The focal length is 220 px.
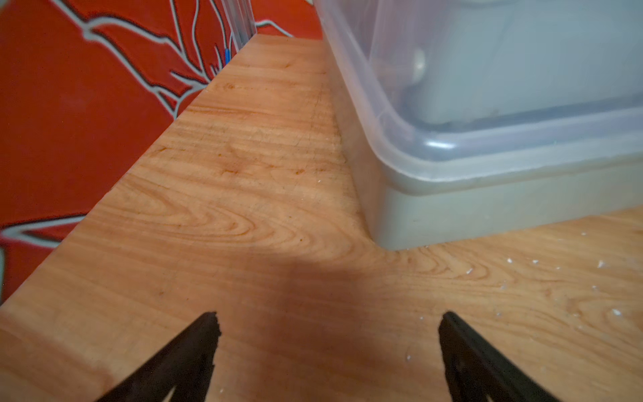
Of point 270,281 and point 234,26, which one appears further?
point 234,26

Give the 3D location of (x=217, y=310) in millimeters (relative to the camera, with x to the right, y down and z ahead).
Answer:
(-75, 76, 158)

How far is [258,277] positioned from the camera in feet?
0.558

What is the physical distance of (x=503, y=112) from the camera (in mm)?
86

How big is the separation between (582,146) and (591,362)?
0.460 feet

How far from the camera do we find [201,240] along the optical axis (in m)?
0.189

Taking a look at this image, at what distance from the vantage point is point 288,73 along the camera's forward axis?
1.082ft

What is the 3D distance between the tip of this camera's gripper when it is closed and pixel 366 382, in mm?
70

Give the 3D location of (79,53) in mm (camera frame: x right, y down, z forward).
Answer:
(-242, -131, 222)

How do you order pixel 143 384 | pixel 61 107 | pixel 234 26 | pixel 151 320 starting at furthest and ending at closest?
pixel 234 26 > pixel 61 107 > pixel 151 320 > pixel 143 384

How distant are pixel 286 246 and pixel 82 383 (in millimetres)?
145

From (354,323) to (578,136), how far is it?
0.141m

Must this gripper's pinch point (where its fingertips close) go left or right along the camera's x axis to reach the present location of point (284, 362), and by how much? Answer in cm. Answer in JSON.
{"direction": "left", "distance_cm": 2.5}

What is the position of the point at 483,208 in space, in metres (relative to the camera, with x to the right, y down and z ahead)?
(0.089, 0.007, 0.127)

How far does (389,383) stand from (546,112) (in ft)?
0.490

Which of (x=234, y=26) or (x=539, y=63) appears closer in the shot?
(x=539, y=63)

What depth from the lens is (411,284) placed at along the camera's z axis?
6.40 inches

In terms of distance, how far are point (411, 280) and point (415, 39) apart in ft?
0.473

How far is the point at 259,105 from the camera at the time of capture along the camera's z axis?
29.1cm

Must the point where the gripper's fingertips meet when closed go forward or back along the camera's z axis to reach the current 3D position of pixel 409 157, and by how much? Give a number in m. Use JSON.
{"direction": "back", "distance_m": 0.018}

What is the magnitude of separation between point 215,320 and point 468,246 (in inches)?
7.01

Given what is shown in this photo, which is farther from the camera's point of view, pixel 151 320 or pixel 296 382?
pixel 151 320

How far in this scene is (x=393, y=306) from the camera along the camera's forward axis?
155mm

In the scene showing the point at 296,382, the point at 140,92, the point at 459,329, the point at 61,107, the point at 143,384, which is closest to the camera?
the point at 143,384

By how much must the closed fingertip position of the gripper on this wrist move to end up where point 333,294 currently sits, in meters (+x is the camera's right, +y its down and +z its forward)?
(0.006, 0.016, 0.066)

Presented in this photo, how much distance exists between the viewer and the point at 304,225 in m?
0.192

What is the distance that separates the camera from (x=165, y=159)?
0.802 ft
